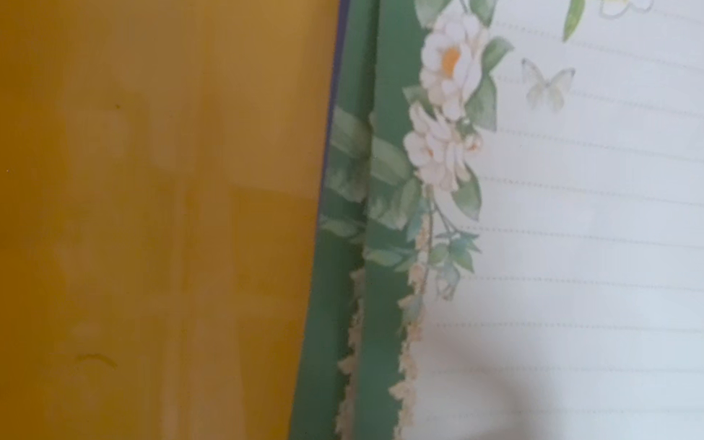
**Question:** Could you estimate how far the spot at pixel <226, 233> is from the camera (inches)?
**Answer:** 3.8 in.

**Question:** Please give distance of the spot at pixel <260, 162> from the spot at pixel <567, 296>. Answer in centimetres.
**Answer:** 6.4 cm.

